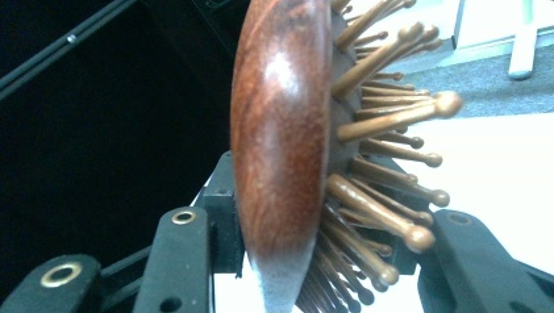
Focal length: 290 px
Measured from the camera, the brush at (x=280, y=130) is 5.4 centimeters away.
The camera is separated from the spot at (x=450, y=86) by 134.6 centimeters.
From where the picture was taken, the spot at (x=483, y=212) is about 29.2 centimeters away.
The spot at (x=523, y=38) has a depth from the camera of 125.6 centimeters.
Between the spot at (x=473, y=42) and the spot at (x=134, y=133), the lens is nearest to the spot at (x=134, y=133).
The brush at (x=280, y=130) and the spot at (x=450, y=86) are 156.6 centimeters apart.
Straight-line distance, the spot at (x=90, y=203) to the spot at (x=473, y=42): 189.7 centimeters.
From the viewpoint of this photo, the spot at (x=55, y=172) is 98.5 centimeters away.
